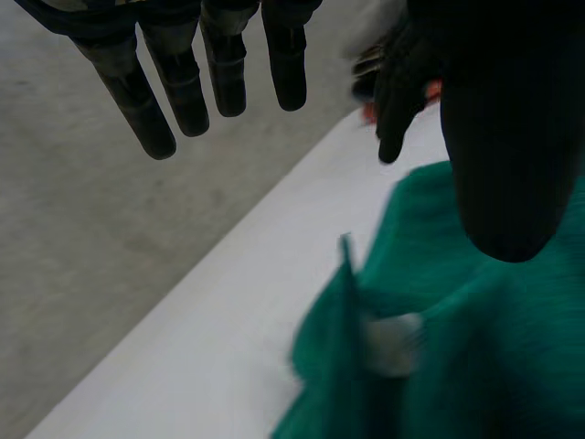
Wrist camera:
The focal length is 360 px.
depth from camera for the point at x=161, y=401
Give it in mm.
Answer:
about 368 mm
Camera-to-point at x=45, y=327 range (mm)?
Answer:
about 578 mm
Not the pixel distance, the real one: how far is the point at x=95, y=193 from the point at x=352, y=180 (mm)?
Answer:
about 450 mm
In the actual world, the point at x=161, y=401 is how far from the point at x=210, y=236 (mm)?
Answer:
about 409 mm
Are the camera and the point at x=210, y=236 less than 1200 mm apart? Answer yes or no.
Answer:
yes
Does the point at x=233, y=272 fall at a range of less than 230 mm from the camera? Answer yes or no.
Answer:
no
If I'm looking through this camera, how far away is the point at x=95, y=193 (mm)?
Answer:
about 632 mm
